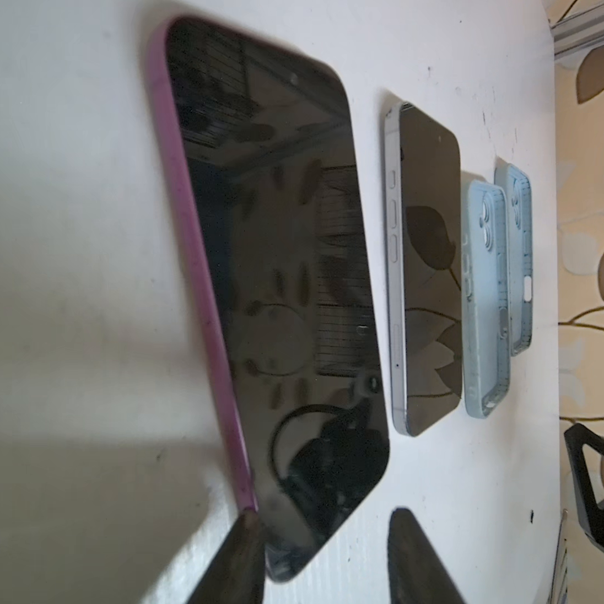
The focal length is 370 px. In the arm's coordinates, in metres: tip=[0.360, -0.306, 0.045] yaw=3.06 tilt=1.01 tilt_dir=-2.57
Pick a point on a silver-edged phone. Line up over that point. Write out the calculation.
Silver-edged phone: at (427, 276)
Going straight down, the gripper lands at: (268, 512)
Offset right in the picture ~ 0.099 m
Offset up in the picture ~ 0.078 m
Picture right, in the arm's axes = (cos(yaw), sin(yaw)) = (cos(3.06), sin(3.06)) = (-0.997, 0.082)
Picture up, in the arm's axes = (-sin(yaw), cos(yaw)) = (-0.082, -0.997)
Move = offset right * picture right + offset up * picture up = 0.099 * (-0.997, 0.082) + 0.078 * (-0.082, -0.997) = (-0.105, -0.070) m
New position = tip + move = (0.360, -0.306) + (-0.105, -0.070) = (0.255, -0.376) m
Distance to move = sqrt((-0.105)**2 + (-0.070)**2) = 0.126 m
Lined up to begin with (within 0.02 m)? 0.126 >= 0.02, so no
